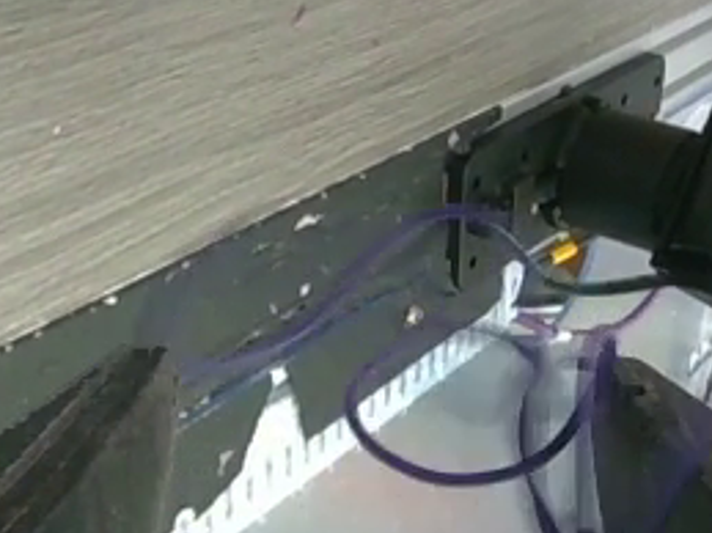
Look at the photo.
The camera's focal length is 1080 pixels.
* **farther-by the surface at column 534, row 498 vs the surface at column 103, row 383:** 53.5 cm
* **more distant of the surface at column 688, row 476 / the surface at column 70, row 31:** the surface at column 70, row 31
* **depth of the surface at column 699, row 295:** 47.3 cm
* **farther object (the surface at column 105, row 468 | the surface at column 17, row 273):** the surface at column 17, row 273
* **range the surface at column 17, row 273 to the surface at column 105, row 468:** 20.5 cm
